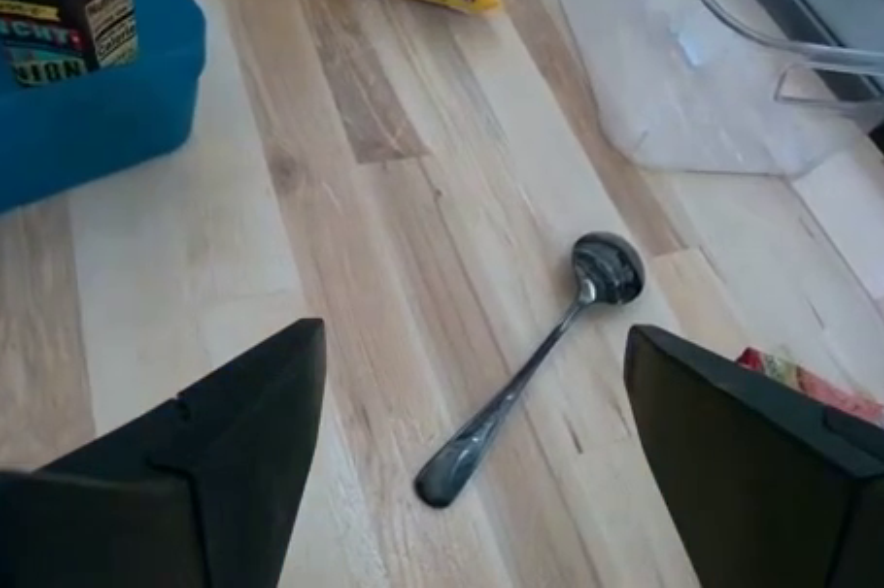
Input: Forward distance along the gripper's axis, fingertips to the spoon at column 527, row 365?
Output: 5.7in.
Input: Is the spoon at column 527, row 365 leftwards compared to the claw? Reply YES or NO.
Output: NO.
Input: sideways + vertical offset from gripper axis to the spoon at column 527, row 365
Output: 1.4in right, 3.7in down.
